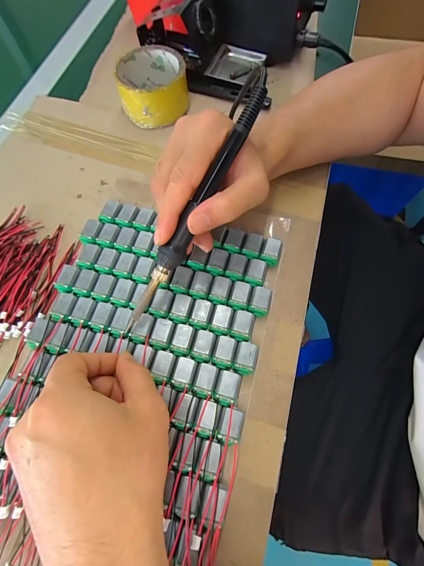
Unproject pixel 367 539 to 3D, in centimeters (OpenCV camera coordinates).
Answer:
(17.7, 29.3, 30.5)

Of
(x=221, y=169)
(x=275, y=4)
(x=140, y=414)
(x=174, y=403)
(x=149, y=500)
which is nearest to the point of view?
(x=149, y=500)

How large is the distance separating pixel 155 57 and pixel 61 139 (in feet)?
0.520

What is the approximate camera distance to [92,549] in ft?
0.391

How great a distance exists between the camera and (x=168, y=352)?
235 mm

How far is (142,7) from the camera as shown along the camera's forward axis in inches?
15.37

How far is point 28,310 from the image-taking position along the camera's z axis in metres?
0.259

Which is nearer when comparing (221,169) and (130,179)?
(221,169)

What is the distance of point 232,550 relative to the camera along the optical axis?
198 millimetres

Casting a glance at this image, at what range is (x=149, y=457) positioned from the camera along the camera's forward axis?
147mm

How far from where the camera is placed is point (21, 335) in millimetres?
251

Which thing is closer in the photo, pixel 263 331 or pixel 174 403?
pixel 174 403

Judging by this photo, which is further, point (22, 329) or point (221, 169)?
point (22, 329)

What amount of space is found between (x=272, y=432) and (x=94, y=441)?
14.8 cm

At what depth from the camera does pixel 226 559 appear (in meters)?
0.195

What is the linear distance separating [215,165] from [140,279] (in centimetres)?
12.6

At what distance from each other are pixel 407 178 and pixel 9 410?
1173 millimetres

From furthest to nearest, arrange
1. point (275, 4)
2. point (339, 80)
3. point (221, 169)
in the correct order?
1. point (275, 4)
2. point (339, 80)
3. point (221, 169)

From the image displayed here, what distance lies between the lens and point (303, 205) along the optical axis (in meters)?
0.304

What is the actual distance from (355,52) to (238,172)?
605 mm

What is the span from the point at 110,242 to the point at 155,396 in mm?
164

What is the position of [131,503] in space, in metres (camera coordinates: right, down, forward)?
(-0.039, 0.107, 0.130)

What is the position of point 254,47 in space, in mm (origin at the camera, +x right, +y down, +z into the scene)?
(58, -322, 365)
